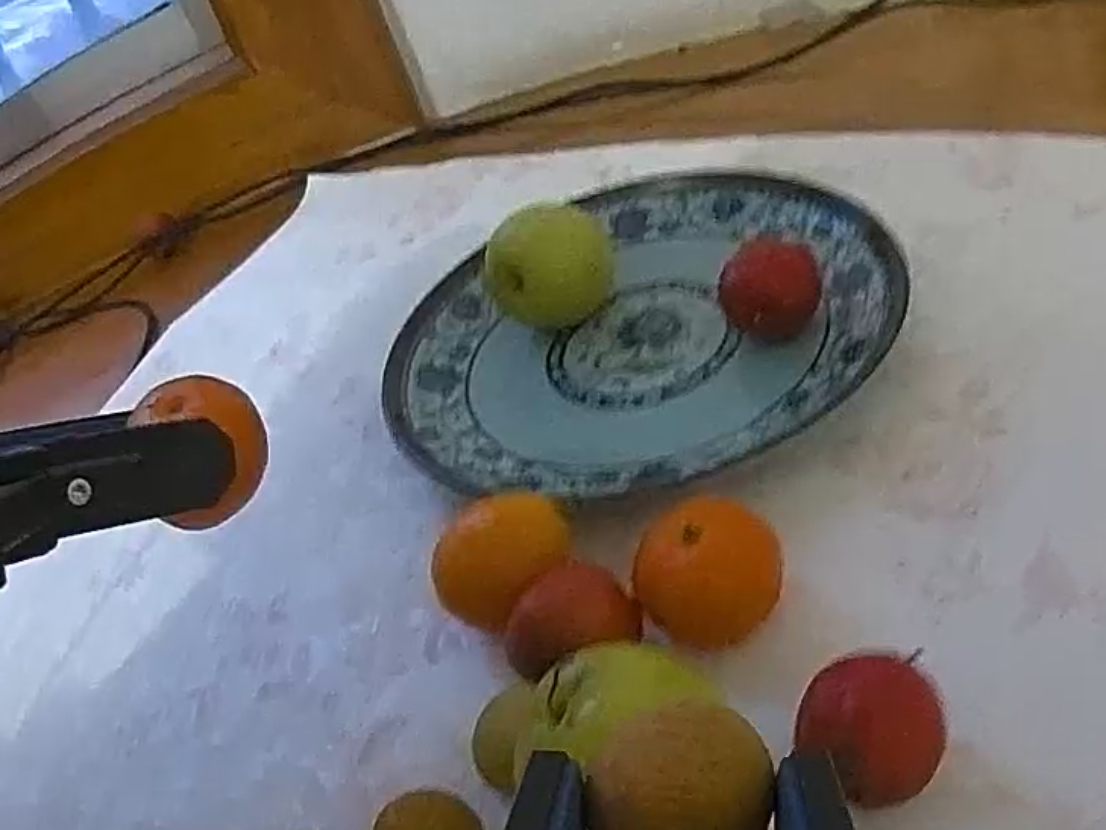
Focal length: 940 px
<question>Estimate the green apple at 551,255's real width, not how big it looks in the image. Use cm. No need to be exact. Write numbers in words.</question>
<answer>five centimetres</answer>
<question>The rough brown fruit at 678,803 from the green apple at 551,255, distance, in cm? No need to be exact. Write numbers in words.</question>
<answer>twenty-three centimetres</answer>
